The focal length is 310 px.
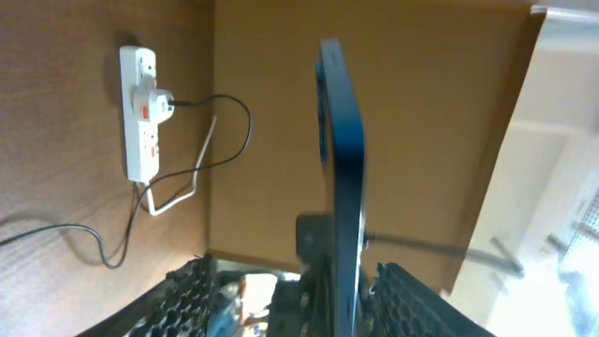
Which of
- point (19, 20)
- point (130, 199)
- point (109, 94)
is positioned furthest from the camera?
point (130, 199)

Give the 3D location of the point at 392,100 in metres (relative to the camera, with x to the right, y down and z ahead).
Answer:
(0.247, -0.182, 0.807)

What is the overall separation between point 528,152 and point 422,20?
1.981m

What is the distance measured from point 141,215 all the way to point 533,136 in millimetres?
2522

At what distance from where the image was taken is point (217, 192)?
0.949 meters

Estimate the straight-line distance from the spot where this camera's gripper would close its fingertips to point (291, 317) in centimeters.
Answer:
15.6

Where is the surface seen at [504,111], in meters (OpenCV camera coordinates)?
(0.537, -0.150, 0.788)

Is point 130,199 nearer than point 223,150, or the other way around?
point 130,199

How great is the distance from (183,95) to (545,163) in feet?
8.345

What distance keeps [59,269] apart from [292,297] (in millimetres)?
317

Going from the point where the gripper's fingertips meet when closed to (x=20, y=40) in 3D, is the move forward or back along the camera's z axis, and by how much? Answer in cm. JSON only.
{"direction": "forward", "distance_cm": 19.0}

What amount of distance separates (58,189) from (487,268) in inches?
119.92

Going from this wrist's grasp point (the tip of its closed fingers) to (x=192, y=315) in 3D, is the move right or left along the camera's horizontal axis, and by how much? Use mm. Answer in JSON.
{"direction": "left", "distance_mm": 30}

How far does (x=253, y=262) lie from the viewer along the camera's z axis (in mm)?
1007

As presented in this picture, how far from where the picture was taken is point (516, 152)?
2188 mm

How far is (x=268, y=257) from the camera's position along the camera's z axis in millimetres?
1003

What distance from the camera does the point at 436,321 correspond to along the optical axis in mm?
65

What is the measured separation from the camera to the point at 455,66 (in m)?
0.771

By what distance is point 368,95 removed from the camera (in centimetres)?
80.9

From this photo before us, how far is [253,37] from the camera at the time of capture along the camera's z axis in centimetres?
79.6

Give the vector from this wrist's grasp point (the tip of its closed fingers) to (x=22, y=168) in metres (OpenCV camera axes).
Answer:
(-0.278, -0.034, 0.207)

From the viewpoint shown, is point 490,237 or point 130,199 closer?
point 130,199

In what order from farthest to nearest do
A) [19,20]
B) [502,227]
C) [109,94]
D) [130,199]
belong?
[502,227] → [130,199] → [109,94] → [19,20]

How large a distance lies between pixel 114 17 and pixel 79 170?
0.212 meters

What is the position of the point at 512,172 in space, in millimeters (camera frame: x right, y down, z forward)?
(1584, 27, 2243)

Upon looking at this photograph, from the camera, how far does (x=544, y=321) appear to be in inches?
85.19

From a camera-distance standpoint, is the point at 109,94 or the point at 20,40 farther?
the point at 109,94
